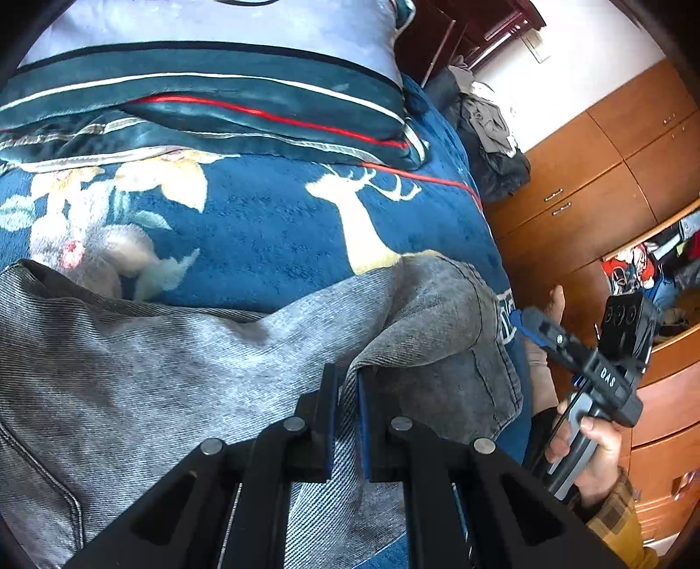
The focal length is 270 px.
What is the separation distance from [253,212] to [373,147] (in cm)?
16.4

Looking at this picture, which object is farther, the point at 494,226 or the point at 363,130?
the point at 494,226

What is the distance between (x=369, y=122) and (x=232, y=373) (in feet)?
0.901

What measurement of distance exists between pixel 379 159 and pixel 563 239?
127.6 centimetres

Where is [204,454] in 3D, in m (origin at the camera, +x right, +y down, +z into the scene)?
(-0.041, 0.044, 0.061)

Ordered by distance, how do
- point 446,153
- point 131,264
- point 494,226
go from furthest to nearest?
point 494,226, point 446,153, point 131,264

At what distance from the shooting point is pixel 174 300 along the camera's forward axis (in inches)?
5.59

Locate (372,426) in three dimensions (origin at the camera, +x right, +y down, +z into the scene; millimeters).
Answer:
(9, 40, 80)

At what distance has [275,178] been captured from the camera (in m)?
0.201

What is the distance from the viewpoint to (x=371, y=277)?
158 millimetres

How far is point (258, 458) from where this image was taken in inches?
2.44

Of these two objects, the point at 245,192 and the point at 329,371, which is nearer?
the point at 329,371

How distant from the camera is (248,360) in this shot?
0.434ft

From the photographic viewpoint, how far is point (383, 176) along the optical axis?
0.273 metres

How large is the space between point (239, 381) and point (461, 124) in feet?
2.210

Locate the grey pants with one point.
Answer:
[175, 372]

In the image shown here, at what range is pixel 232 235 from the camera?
0.172m

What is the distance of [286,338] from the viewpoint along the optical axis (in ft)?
0.452
